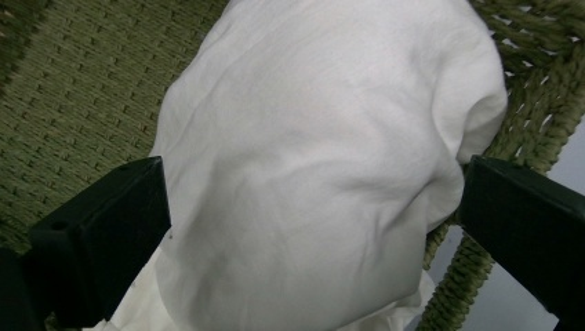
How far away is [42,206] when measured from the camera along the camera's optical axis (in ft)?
0.789

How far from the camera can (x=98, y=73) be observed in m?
0.243

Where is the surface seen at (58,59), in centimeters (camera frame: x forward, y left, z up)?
(24.7, 19.5, 8.8)

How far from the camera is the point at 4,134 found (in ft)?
0.807

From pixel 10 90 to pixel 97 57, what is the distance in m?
0.079

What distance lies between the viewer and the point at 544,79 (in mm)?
134

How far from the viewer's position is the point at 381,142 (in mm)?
90

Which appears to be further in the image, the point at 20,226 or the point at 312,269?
the point at 20,226

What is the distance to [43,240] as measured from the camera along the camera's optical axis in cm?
5.5

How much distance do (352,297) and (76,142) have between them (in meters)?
0.251

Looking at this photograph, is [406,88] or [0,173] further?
[0,173]

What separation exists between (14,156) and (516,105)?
1.158 feet

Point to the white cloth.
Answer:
(311, 171)

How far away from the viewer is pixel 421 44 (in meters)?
0.110

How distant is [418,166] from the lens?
0.097 meters

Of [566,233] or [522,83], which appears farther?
[522,83]

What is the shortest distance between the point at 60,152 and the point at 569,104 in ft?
1.057

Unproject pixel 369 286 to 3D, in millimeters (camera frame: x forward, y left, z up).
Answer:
(99, -25, -40)
